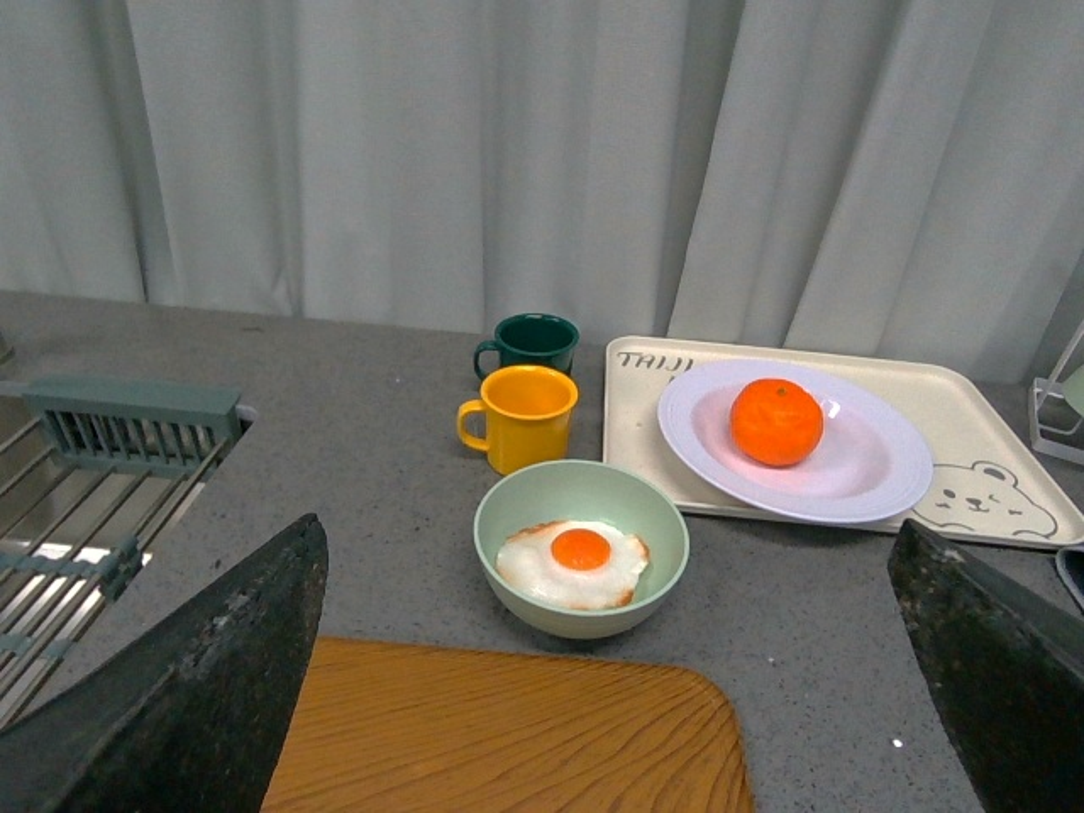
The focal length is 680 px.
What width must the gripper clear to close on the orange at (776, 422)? 72 millimeters
